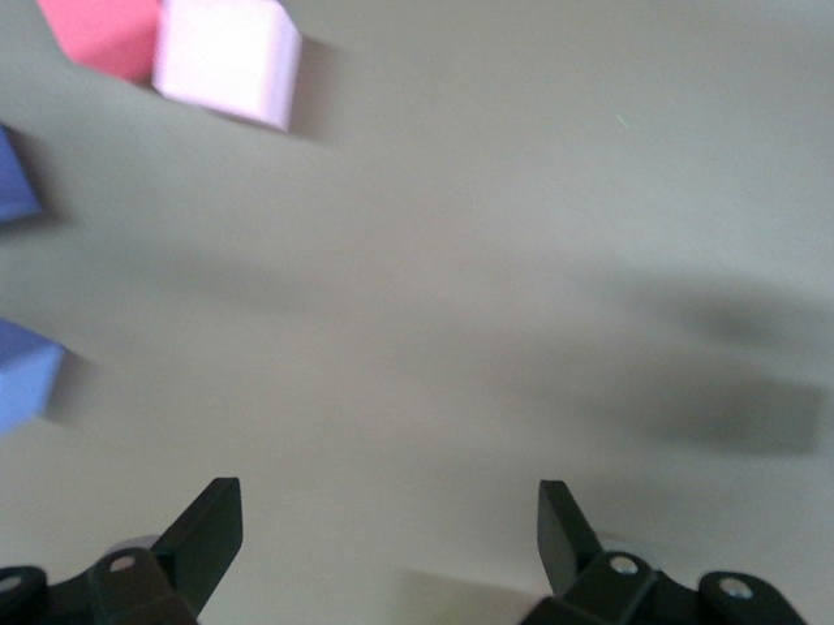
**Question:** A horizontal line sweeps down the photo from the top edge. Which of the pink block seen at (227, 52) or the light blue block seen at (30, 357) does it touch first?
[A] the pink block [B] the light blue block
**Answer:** A

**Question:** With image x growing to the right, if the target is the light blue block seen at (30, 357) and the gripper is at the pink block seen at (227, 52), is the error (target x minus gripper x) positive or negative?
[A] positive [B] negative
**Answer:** B

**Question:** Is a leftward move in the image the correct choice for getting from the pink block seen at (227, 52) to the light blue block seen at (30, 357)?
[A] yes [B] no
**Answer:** A

